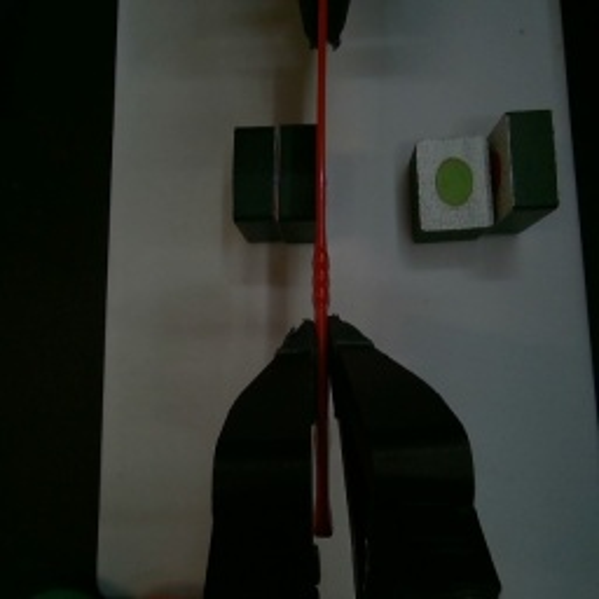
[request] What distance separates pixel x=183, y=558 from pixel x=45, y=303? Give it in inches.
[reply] I get 5.5 in.
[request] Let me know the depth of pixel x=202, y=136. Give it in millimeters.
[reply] Looks like 227 mm.
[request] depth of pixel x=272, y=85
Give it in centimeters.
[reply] The depth is 22.6 cm.
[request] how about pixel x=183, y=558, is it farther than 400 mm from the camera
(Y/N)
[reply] N
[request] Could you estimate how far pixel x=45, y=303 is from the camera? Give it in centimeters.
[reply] Pixel x=45, y=303 sits about 22.0 cm away.
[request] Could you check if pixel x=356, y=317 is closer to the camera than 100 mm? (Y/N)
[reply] N
